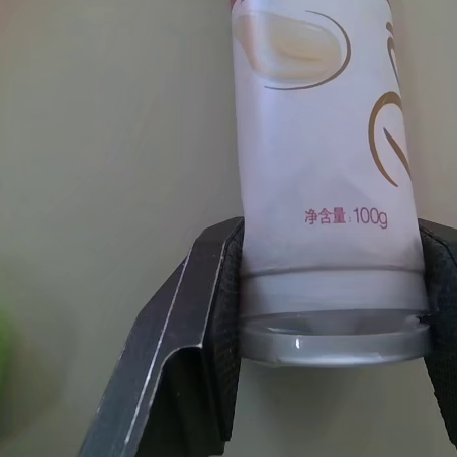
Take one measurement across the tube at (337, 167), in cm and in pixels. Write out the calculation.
Real span: about 3.9 cm
Opposite edges: (240, 170), (408, 165)
Span in the image = sqrt((408 - 240)^2 + (170 - 165)^2) = 168 px
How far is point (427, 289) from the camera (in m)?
0.083
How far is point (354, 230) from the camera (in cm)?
7.9
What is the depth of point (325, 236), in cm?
7.9
